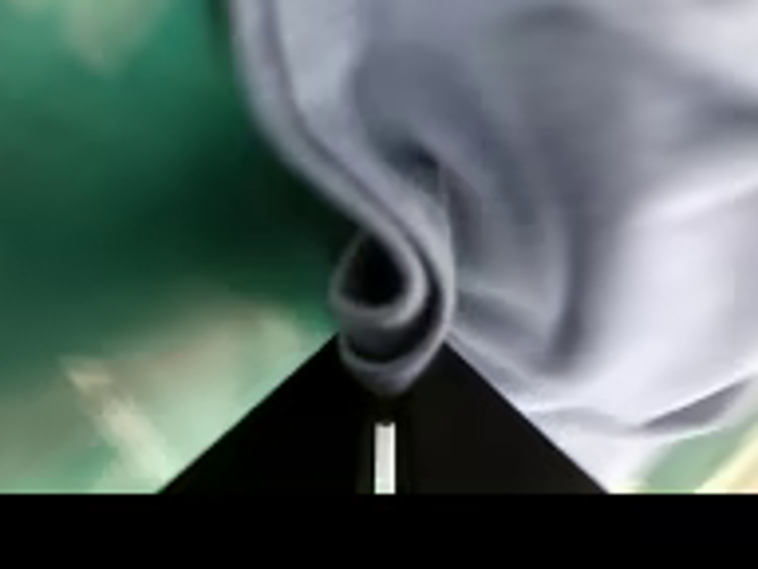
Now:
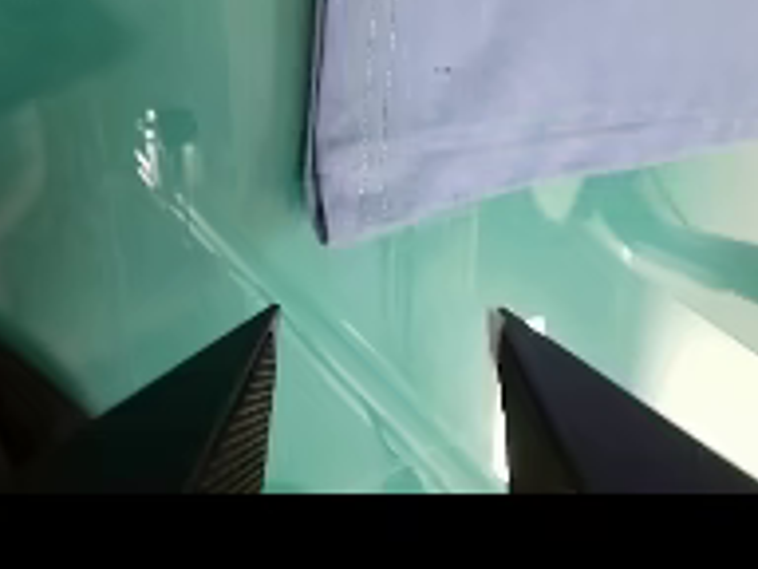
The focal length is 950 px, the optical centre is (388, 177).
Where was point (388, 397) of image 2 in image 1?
out of view
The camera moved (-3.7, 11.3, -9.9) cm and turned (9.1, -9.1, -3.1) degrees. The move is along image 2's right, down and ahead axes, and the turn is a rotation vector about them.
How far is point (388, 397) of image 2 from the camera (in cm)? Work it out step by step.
In image 1: out of view, so can't triangulate
Depth ~ 30.0 cm
